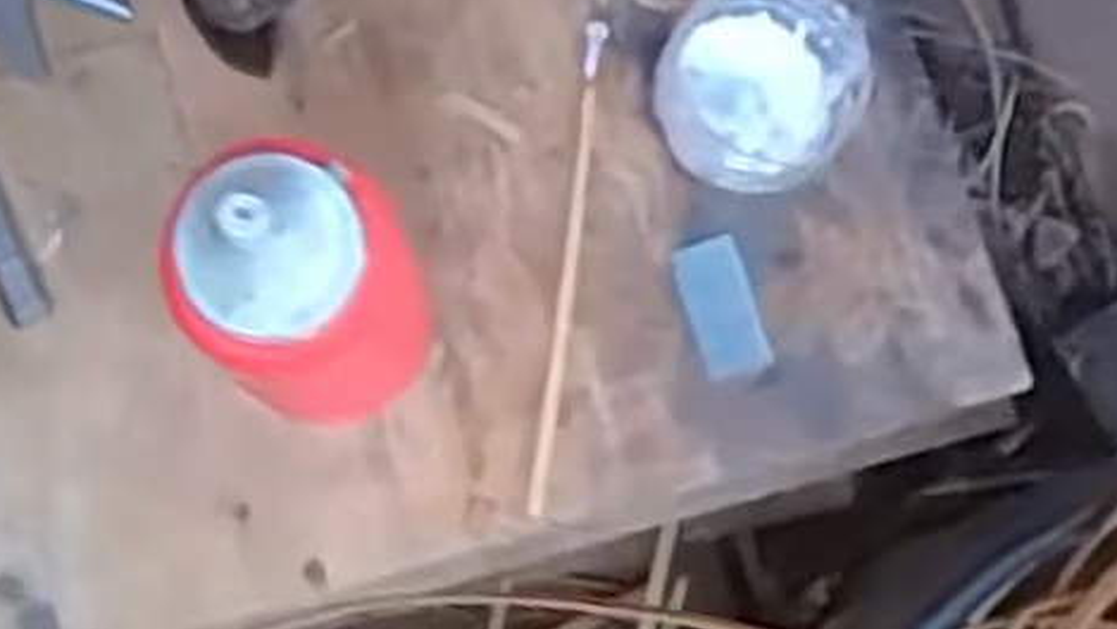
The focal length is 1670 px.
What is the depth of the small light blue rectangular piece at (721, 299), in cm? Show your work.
Endpoints: (698, 236), (742, 384)
Physical size ~ 4.4 cm
Size in the image = sqrt((742 - 698)**2 + (384 - 236)**2) = 154 px
Depth = focal length * physical size / size in the image = 1670 * 4.4 / 154 = 47.7 cm
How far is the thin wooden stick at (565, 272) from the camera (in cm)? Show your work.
Endpoints: (600, 19), (537, 523)
Physical size ~ 14.4 cm
Size in the image = sqrt((600 - 537)**2 + (523 - 19)**2) = 508 px
Depth = focal length * physical size / size in the image = 1670 * 14.4 / 508 = 47.3 cm
